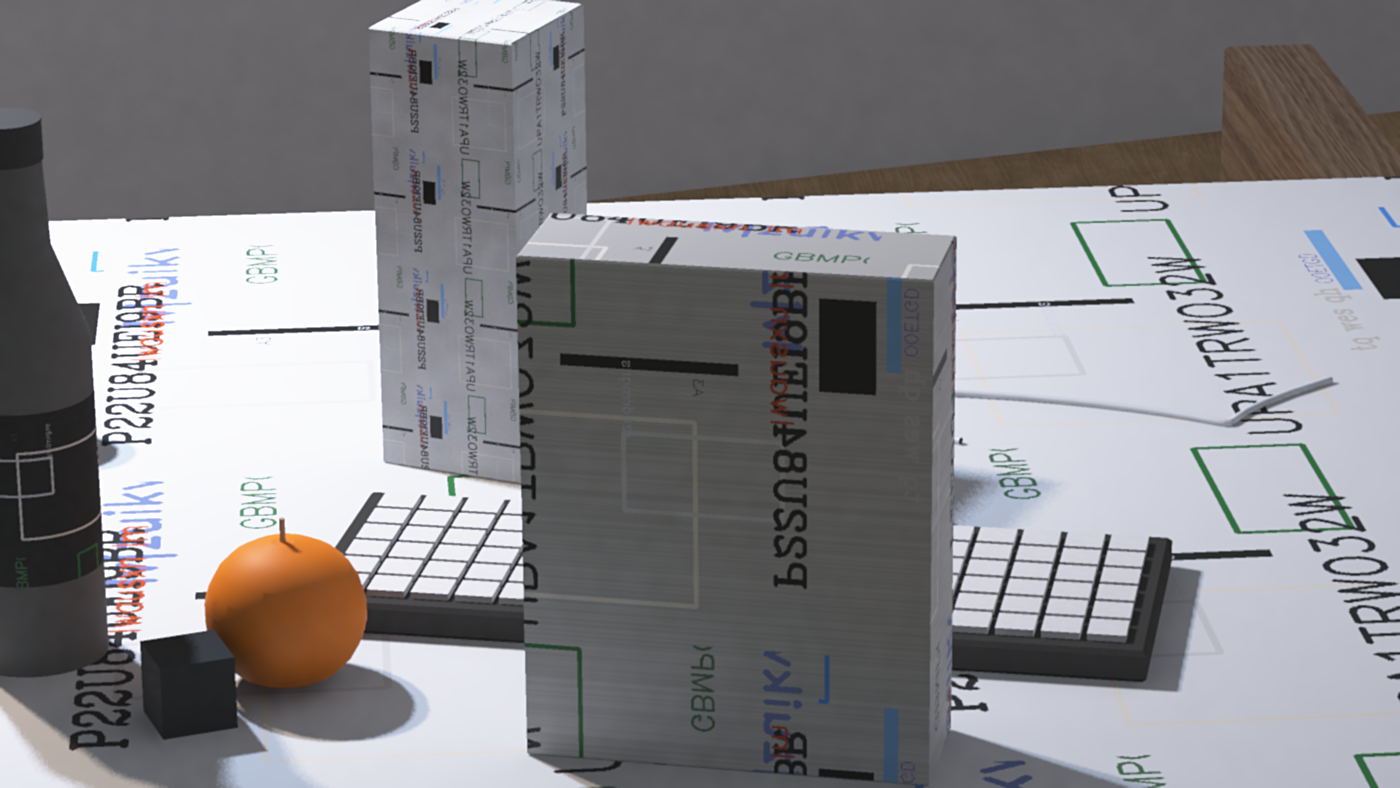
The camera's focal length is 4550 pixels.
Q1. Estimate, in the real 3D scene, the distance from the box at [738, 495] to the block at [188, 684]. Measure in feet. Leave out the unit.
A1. 0.8

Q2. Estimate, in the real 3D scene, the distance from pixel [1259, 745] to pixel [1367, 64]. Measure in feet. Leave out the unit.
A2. 13.4

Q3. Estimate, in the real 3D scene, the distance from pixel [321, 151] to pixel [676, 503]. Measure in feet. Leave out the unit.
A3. 12.0

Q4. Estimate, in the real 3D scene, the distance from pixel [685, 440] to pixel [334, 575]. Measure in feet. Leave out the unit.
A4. 0.6

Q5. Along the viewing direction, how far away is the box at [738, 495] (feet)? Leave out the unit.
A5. 5.7

